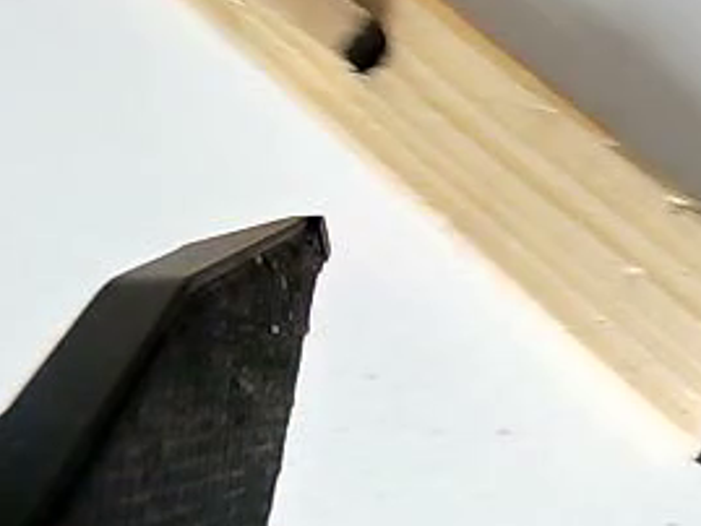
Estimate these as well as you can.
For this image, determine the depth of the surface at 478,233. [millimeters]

147 mm

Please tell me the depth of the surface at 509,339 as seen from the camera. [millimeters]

152 mm

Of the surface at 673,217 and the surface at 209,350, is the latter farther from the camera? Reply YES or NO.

NO

